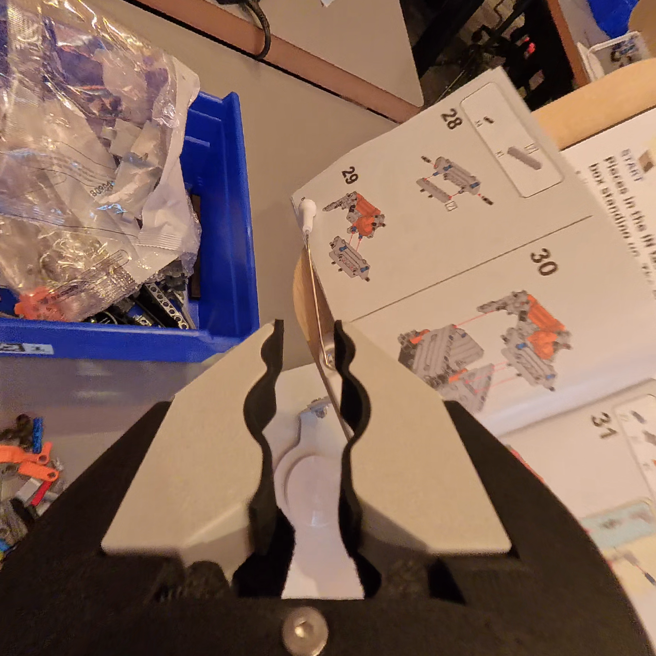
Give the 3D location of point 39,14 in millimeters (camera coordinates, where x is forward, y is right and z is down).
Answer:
(214, -152, -162)

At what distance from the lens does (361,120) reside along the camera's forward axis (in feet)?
1.964

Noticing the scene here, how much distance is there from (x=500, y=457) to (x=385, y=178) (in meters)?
0.176

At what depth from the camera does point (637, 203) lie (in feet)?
0.639

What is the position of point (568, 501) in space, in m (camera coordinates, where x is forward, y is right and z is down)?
(0.182, 0.112, 0.082)

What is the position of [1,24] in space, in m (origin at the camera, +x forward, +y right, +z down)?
(0.208, -0.169, -0.154)

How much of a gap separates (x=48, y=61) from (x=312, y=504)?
13.85 inches

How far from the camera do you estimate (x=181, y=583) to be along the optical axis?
0.058 meters

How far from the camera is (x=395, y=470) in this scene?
75mm

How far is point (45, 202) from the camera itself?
0.770 feet

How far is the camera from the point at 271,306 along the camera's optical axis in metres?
0.401

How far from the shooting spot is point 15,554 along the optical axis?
56mm

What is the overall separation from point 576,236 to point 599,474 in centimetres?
10.8

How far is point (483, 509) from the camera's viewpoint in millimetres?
68

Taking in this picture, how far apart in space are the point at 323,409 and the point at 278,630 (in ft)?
1.041

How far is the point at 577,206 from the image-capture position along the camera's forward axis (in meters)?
0.182

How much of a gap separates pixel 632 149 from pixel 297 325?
11.26 inches
